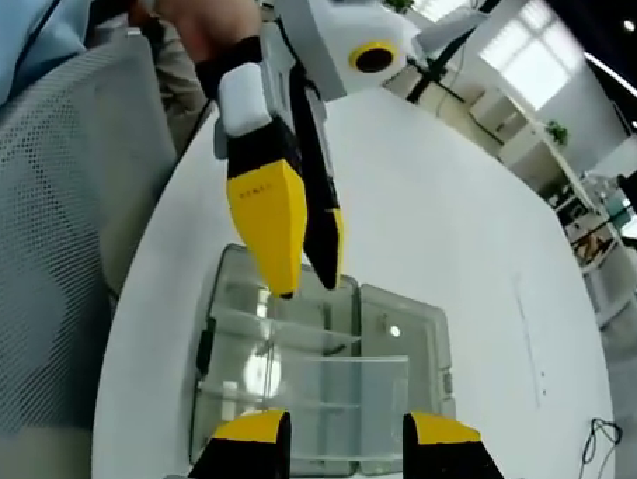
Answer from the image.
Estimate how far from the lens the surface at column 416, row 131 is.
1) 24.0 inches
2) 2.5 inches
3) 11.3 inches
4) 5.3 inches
1)
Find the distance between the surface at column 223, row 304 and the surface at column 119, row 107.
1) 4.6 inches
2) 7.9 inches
2)
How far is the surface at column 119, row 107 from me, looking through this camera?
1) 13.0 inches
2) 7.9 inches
2)
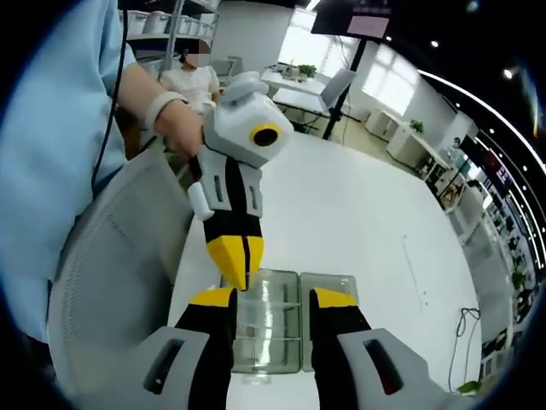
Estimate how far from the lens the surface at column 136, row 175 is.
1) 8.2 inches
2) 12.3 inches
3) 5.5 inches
1)
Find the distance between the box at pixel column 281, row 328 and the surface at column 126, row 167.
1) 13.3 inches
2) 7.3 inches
1)
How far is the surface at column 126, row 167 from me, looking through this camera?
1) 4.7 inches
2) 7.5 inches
2)
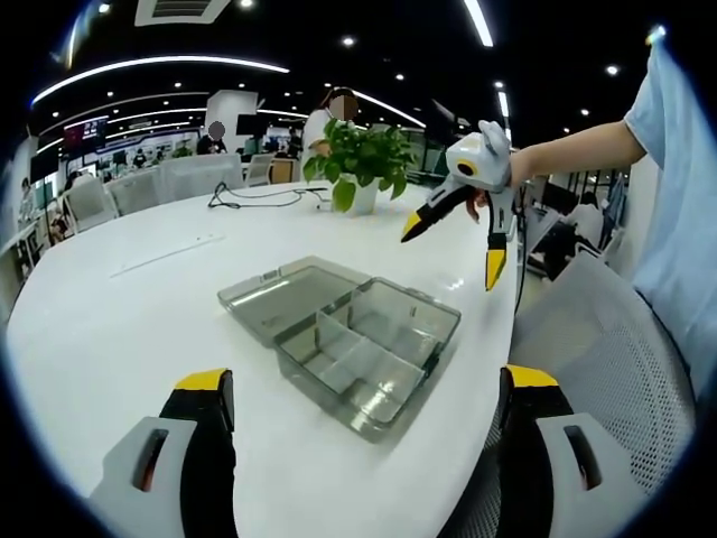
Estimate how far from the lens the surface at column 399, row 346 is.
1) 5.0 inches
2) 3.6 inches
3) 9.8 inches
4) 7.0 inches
3)
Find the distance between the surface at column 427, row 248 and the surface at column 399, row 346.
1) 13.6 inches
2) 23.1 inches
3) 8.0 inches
1)
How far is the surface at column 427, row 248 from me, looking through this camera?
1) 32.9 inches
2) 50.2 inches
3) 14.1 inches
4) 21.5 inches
4)
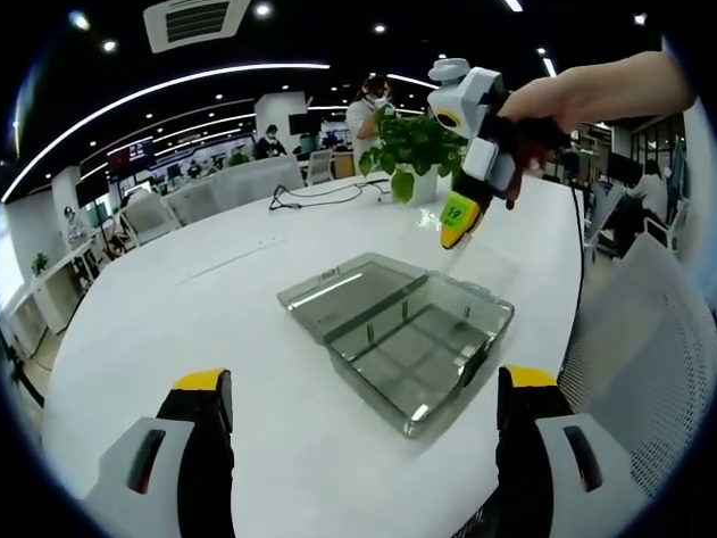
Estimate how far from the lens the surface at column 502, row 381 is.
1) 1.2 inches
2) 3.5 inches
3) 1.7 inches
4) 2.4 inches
2)
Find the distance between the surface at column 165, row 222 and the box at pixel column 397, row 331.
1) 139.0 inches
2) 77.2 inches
2)
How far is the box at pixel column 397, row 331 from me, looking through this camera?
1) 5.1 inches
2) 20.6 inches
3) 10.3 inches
3)
